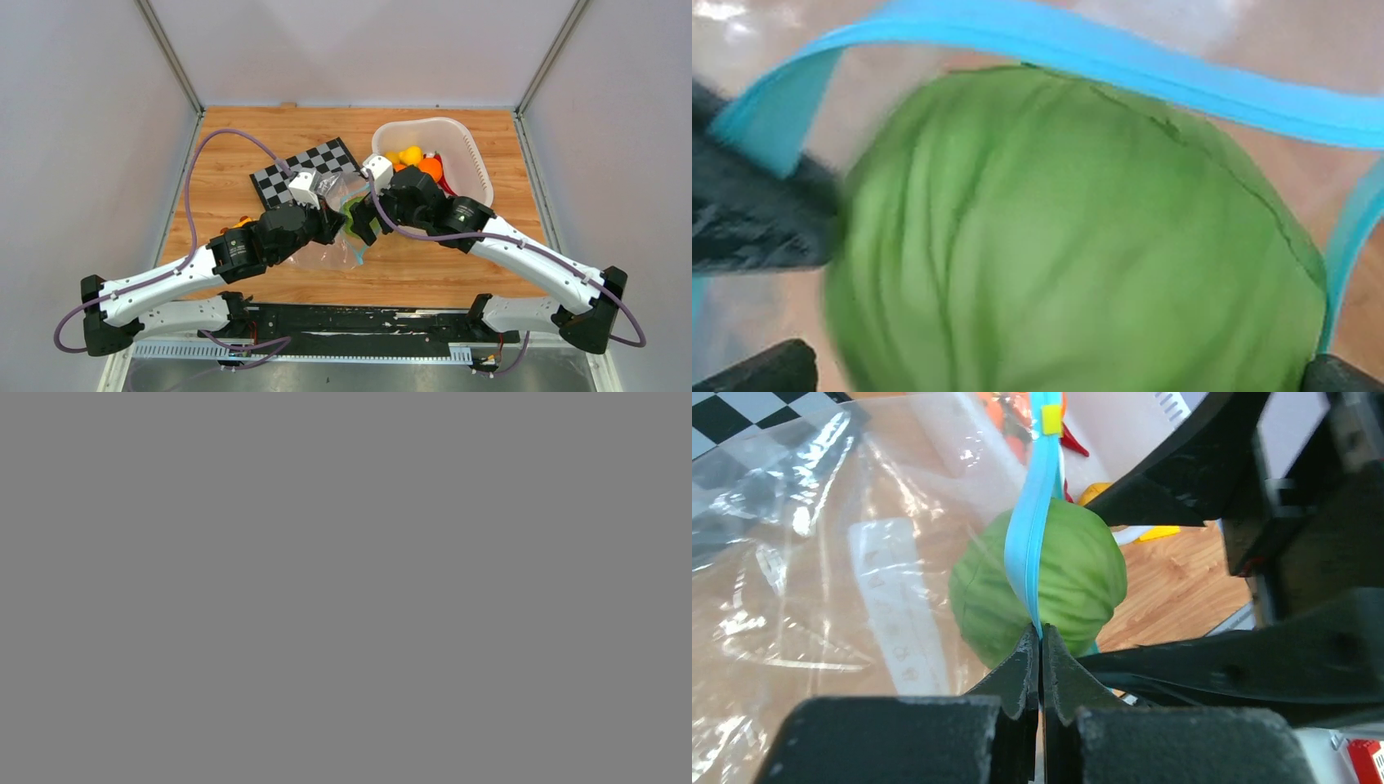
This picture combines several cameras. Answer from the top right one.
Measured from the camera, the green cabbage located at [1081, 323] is 11.8 centimetres away.
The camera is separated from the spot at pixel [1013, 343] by 12.0 centimetres.
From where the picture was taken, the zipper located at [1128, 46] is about 12.0 centimetres away.
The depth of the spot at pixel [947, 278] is 12.4 centimetres.
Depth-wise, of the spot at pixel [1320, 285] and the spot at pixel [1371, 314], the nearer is the spot at pixel [1320, 285].
